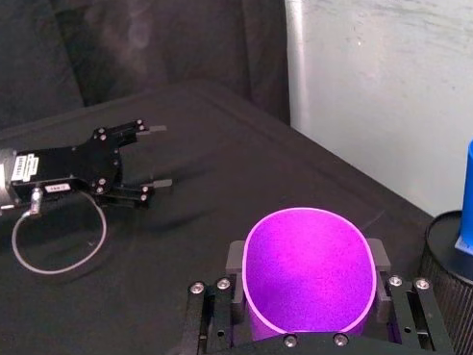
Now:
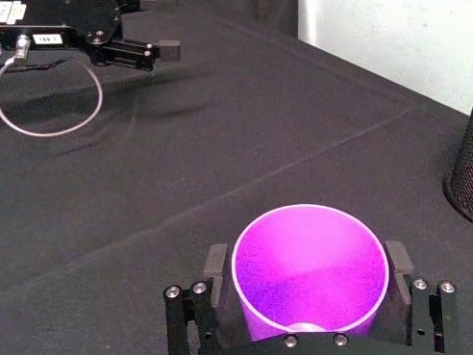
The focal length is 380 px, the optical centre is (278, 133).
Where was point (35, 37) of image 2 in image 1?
[46, 187]
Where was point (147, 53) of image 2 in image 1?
[143, 197]
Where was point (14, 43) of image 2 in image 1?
[29, 196]
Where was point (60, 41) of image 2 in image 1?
[68, 188]
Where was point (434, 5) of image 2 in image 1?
[412, 79]
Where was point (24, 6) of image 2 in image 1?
[37, 159]
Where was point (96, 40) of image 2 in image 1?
[99, 190]
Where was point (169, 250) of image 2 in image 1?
out of view
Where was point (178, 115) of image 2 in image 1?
[175, 228]
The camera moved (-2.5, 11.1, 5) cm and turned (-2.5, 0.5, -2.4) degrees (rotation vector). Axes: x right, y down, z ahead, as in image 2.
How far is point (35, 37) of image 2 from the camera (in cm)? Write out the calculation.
Match in image 1: (46, 187)
Lens distortion: small
With the camera's turn undone = (46, 187) rotated by (2.5, -0.5, 2.4) degrees = (41, 161)
Parallax in y = 161 - 37 = 124 px
Pixels from centre = 161 - 133 = 28 px
Depth = (focal length * move down - pixels from centre * move ahead) / parallax = (380 * 11.1 - 28 * 5) / 124 = (4218 - 140) / 124 = 4078 / 124 = 32.9 cm
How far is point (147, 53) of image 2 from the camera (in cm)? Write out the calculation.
Match in image 1: (143, 197)
Lens distortion: small
With the camera's turn undone = (143, 197) rotated by (2.5, -0.5, 2.4) degrees = (138, 174)
Parallax in y = 174 - 53 = 121 px
Pixels from centre = 174 - 133 = 41 px
Depth = (focal length * move down - pixels from centre * move ahead) / parallax = (380 * 11.1 - 41 * 5) / 121 = (4218 - 205) / 121 = 4013 / 121 = 33.2 cm
